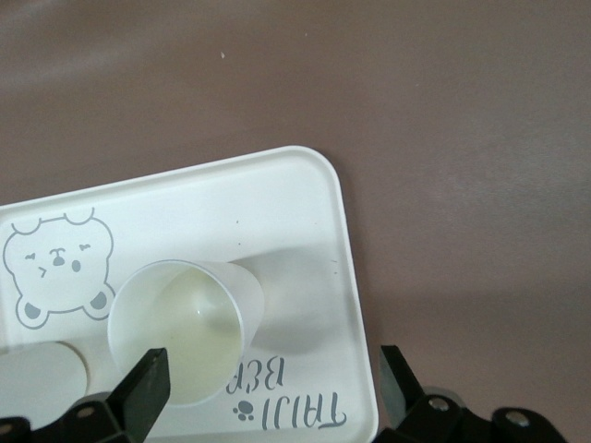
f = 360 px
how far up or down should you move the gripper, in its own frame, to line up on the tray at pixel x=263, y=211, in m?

up by 0.056 meters

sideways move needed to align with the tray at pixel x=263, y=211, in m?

left by 0.013 meters

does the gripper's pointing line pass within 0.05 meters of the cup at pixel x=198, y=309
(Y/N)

N

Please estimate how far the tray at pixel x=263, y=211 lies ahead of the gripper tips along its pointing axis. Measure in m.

0.106 meters

